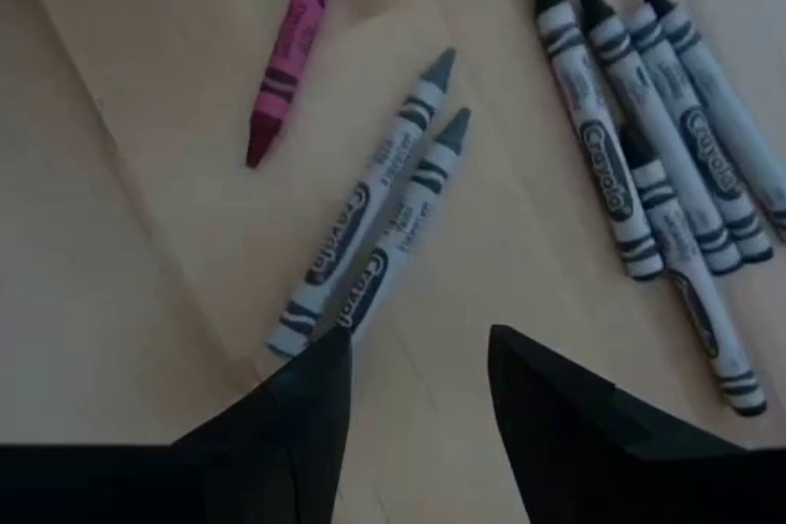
Please estimate how far the magenta crayon near (x=291, y=68) lies ahead of the gripper tips along its pointing axis.
1: 6.9 centimeters
2: 3.4 centimeters
2
Please estimate how far the grey crayon near (x=690, y=278) lies ahead of the gripper tips along its pointing axis.
1: 4.6 centimeters
2: 2.8 centimeters
2
Sideways and up-down adjustment to point the claw at the magenta crayon near (x=291, y=68)?
1: 3.2 centimeters left; 5.8 centimeters down
2: 3.2 centimeters right; 5.8 centimeters down
3: 3.2 centimeters left; 5.8 centimeters up
4: 3.2 centimeters right; 5.8 centimeters up
3
Operator check: the grey crayon near (x=690, y=278) left or right of TCP?
1: left
2: right
2
